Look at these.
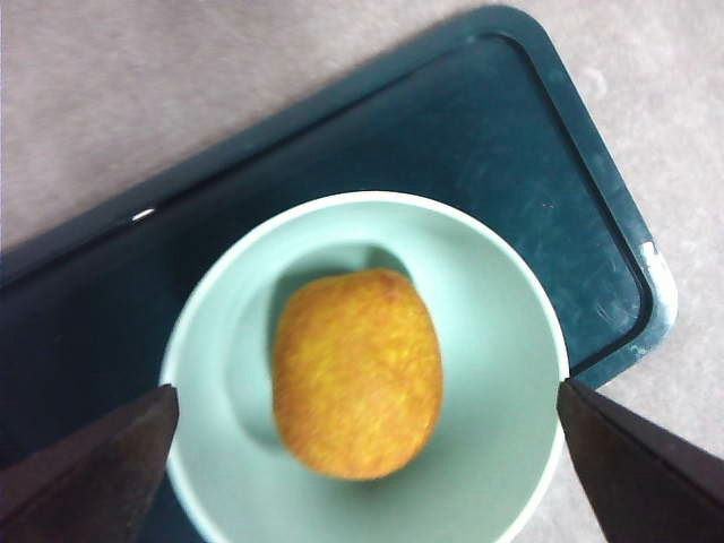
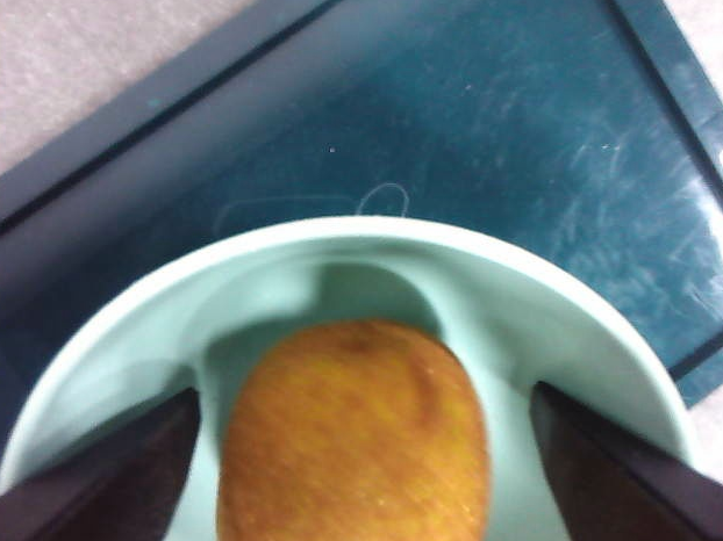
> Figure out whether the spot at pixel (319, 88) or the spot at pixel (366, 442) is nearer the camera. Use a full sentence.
Between the spot at pixel (366, 442) and the spot at pixel (319, 88), the lens is nearest to the spot at pixel (366, 442).
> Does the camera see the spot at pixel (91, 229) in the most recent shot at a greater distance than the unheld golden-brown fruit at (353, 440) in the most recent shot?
yes
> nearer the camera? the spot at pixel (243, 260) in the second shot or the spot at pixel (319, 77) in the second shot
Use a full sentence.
Of the spot at pixel (243, 260) in the second shot and the spot at pixel (319, 77) in the second shot, the shallower in depth is the spot at pixel (243, 260) in the second shot.
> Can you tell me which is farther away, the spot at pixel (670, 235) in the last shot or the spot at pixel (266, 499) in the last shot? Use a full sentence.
Of the spot at pixel (670, 235) in the last shot and the spot at pixel (266, 499) in the last shot, the more remote from the camera is the spot at pixel (670, 235) in the last shot.
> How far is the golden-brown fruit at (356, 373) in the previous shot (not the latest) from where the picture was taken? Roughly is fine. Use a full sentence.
The distance from the camera to the golden-brown fruit at (356, 373) in the previous shot (not the latest) is 6 inches.
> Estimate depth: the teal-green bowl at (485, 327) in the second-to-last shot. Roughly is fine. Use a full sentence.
The distance between the camera and the teal-green bowl at (485, 327) in the second-to-last shot comes out to 7 inches.
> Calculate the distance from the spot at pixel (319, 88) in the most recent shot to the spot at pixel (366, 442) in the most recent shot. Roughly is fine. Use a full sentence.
From the spot at pixel (319, 88) in the most recent shot to the spot at pixel (366, 442) in the most recent shot it is 4 inches.
